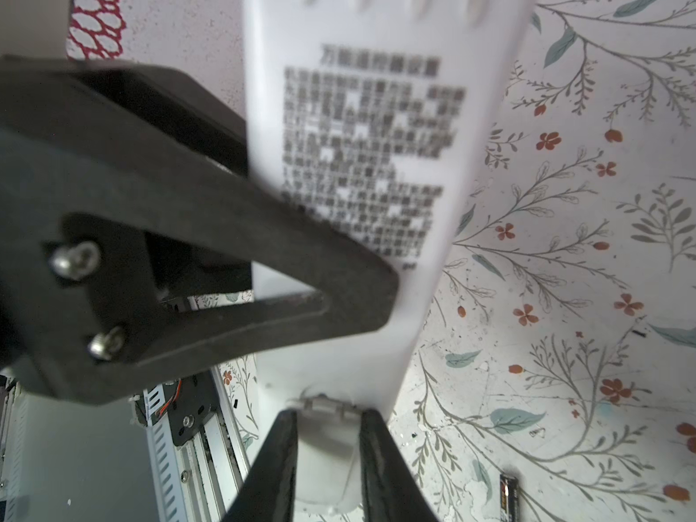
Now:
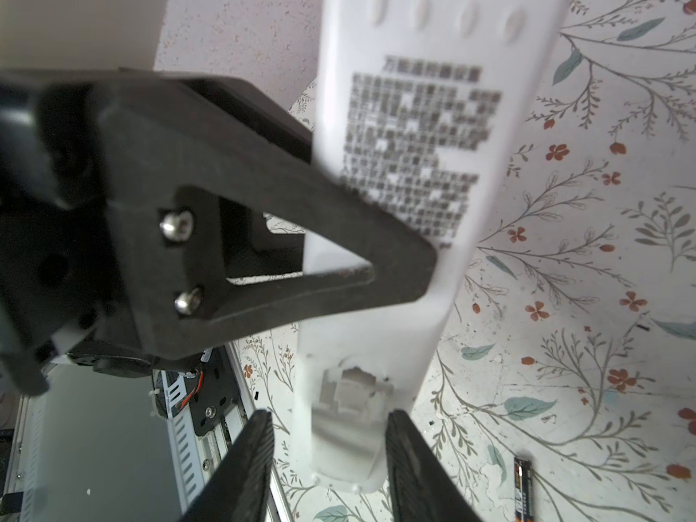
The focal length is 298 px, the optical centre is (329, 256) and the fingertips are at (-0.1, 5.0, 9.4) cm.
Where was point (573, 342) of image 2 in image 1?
[564, 349]
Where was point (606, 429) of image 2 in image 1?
[598, 445]
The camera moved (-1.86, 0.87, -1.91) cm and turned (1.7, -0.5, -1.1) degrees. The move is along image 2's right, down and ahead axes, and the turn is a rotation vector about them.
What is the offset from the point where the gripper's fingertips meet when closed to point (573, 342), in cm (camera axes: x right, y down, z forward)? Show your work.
Same point in image 1: (564, 349)
Lens distortion: small
Corrected for the turn = (564, 349) rotated by (-1.7, 0.5, 1.1) degrees = (569, 364)
Shift in y = 364 − 342 = 22 px
Pixels from centre = 364 − 256 = 108 px
Depth = (focal length × move down − pixels from centre × move ahead) ÷ shift = (298 × 0.87 − 108 × (-1.91)) ÷ 22 = (259.26 − (-206.28)) ÷ 22 = 465.54 ÷ 22 = 21.2 cm
Right of the camera ≈ 17.4 cm
Down from the camera ≈ 5.7 cm
From the fingertips = (right, down, depth) − fingertips = (17.4, 5.7, 21.2) − (-0.1, 5.0, 9.4) = (17.5, 0.7, 11.8) cm
Would the fingertips close on that exact spot? no
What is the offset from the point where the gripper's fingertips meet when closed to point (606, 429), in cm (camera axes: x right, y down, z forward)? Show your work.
Same point in image 1: (598, 445)
Lens distortion: small
Corrected for the turn = (598, 445) rotated by (-1.7, 0.5, 1.1) degrees = (604, 465)
Shift in y = 465 − 429 = 36 px
Pixels from centre = 465 − 256 = 209 px
Depth = (focal length × move down − pixels from centre × move ahead) ÷ shift = (298 × 0.87 − 209 × (-1.91)) ÷ 36 = (259.26 − (-399.19)) ÷ 36 = 658.45 ÷ 36 = 18.3 cm
Right of the camera ≈ 17.0 cm
Down from the camera ≈ 10.0 cm
From the fingertips = (right, down, depth) − fingertips = (17.0, 10.0, 18.3) − (-0.1, 5.0, 9.4) = (17.1, 5.0, 8.9) cm
Would the fingertips close on that exact spot? no
